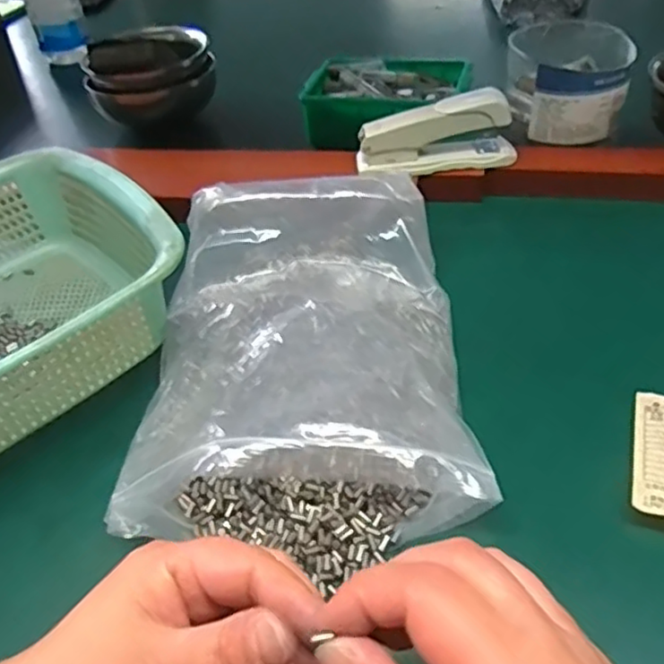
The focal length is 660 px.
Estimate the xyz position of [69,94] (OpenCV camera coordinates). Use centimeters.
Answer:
(-38.7, -35.0, 95.6)

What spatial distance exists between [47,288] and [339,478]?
0.293 meters

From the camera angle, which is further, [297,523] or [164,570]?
[297,523]

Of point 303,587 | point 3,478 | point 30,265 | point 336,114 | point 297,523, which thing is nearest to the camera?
point 303,587

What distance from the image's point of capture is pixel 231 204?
0.442m

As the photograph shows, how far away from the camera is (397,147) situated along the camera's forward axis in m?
0.528

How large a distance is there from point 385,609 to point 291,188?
0.305 m

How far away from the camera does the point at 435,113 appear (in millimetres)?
514

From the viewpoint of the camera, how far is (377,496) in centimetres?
33.6

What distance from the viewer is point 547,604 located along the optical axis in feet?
0.706

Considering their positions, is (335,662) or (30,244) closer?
(335,662)

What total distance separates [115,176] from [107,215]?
0.052 m

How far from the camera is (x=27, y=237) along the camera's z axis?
51.1 cm

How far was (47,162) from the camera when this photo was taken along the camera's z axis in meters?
0.498

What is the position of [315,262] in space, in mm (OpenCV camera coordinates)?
(-12, -49, 462)

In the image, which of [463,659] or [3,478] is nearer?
[463,659]

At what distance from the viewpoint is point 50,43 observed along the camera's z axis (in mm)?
862

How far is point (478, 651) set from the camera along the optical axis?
7.45 inches

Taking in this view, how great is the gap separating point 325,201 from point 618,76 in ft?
0.867

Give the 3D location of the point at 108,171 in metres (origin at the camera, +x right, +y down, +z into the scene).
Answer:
(-0.157, -0.113, 0.459)

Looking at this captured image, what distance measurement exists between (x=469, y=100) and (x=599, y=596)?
0.360 meters

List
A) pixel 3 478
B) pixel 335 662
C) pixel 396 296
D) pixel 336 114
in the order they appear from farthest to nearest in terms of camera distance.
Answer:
pixel 336 114 → pixel 396 296 → pixel 3 478 → pixel 335 662

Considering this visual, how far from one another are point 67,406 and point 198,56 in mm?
420
